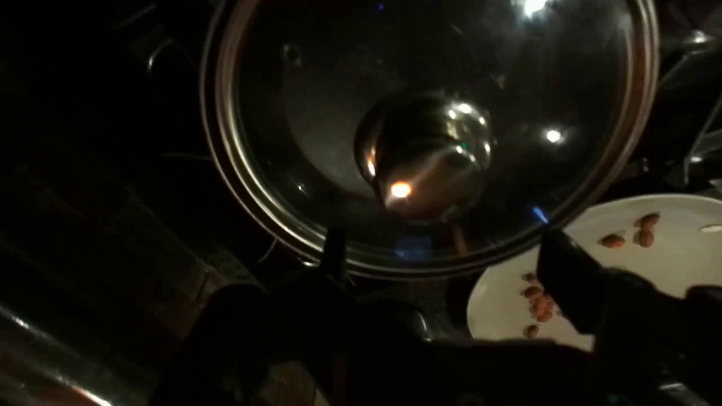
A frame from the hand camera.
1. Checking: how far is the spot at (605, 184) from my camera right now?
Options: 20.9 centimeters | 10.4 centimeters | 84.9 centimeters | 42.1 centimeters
20.9 centimeters
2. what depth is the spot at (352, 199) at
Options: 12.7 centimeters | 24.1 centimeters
24.1 centimeters
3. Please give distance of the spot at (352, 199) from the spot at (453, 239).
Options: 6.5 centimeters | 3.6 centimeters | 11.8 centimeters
6.5 centimeters
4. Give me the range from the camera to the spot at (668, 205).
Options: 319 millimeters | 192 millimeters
319 millimeters
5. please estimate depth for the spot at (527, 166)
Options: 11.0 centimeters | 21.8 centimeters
21.8 centimeters
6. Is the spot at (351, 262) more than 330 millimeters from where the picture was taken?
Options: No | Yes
No
